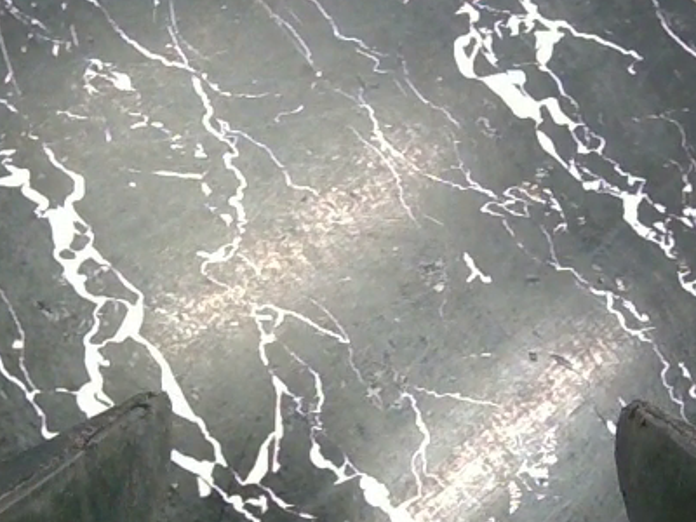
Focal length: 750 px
Give the depth of point 80,216 relative to the camera. (in inches) 11.9
i need the depth for point 489,11
(in inches) 13.7
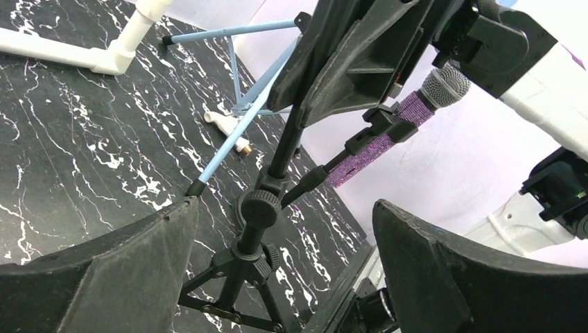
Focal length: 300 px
Give the depth of point 155,44 relative to the camera. (in inches) 23.6
i need the depth for point 219,236
(in inches) 16.5
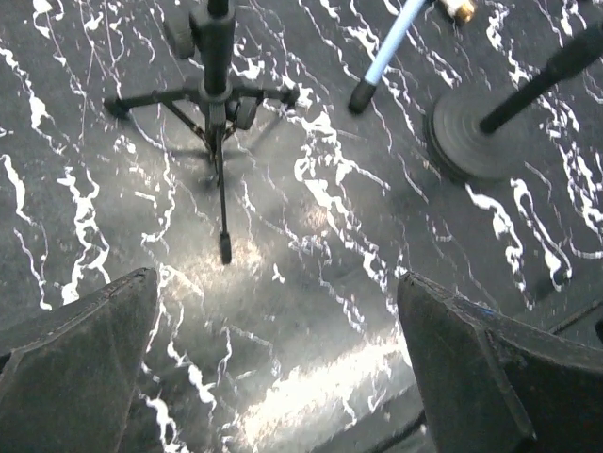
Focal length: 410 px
Give the depth of point 315,295 relative to the camera. (in inches) 13.4
i need the depth for point 199,210
(in inches) 13.3
